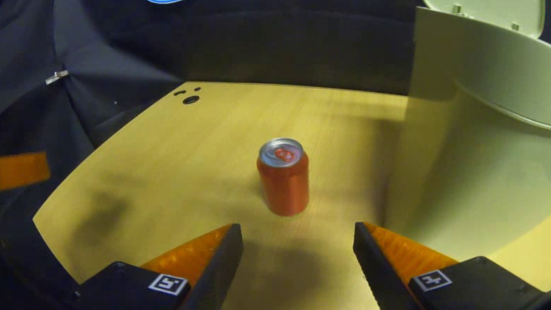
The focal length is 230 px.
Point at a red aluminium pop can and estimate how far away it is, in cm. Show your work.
Pixel: (283, 162)
Edges: (260, 177), (307, 177)
Size in the image = 307 - 260 = 47 px
Actual size ≈ 5.6 cm
Depth = focal length * actual size / size in the image = 230 * 5.6 / 47 = 27.4 cm
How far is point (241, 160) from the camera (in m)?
0.417
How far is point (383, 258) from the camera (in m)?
0.093
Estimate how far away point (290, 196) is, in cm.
27.7
